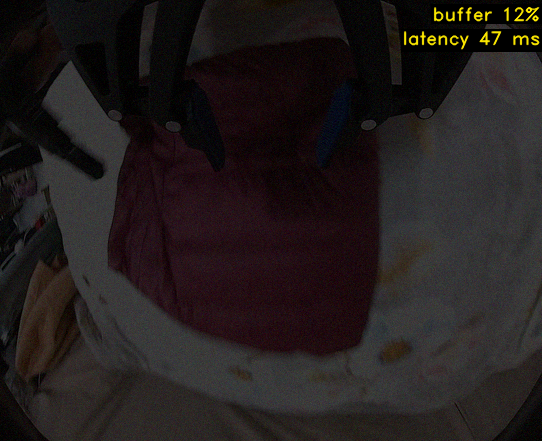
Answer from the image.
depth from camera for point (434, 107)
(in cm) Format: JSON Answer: {"result_cm": 5.3}
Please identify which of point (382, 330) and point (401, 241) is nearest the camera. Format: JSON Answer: {"result": "point (401, 241)"}
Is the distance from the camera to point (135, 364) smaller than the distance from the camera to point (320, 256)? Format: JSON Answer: {"result": false}
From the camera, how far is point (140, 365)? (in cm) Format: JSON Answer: {"result_cm": 45.2}
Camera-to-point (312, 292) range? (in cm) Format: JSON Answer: {"result_cm": 17.7}
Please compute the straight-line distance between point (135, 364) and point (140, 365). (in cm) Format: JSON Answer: {"result_cm": 2.1}
